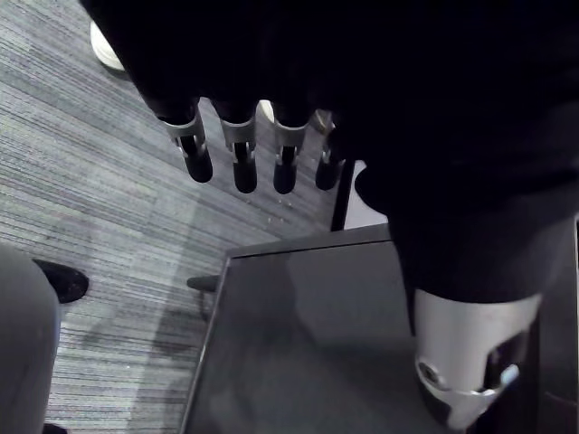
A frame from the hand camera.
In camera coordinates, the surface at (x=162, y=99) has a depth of 8.7 centimetres.
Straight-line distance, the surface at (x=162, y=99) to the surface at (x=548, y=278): 11.0 centimetres.
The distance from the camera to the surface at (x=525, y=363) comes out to 13.6 centimetres.
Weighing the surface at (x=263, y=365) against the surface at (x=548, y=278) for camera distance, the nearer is the surface at (x=548, y=278).
